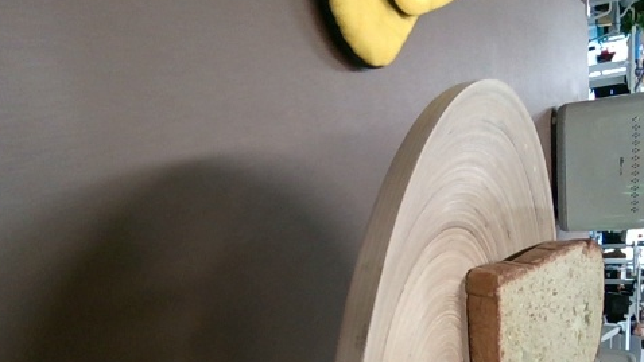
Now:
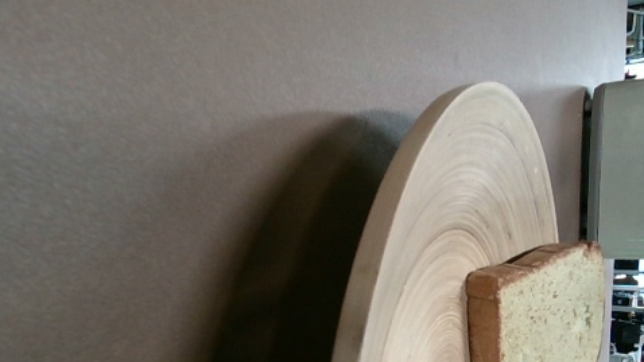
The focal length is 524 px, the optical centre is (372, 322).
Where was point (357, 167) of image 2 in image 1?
hidden
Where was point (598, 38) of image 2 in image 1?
[562, 66]
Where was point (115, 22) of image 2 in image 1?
[384, 167]
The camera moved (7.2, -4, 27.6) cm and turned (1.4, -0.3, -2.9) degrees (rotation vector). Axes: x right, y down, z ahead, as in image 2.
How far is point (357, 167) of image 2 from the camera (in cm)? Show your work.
Same point in image 1: hidden, so can't triangulate
Estimated depth: about 19.9 cm
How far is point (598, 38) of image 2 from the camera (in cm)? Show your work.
Same point in image 1: (562, 66)
Lens distortion: small
With the camera's turn undone = (562, 66) rotated by (-1.4, 0.3, 2.9) degrees = (575, 91)
Disparity in y = 91 - 38 = 53 px
Pixels from centre = 91 - 322 = -231 px
Depth = (focal length * move down - pixels from centre * move ahead) / disparity = (524 * (-4) - (-231) * 27.6) / 53 = (-2096 - (-6375.6)) / 53 = 4279.6 / 53 = 80.7 cm
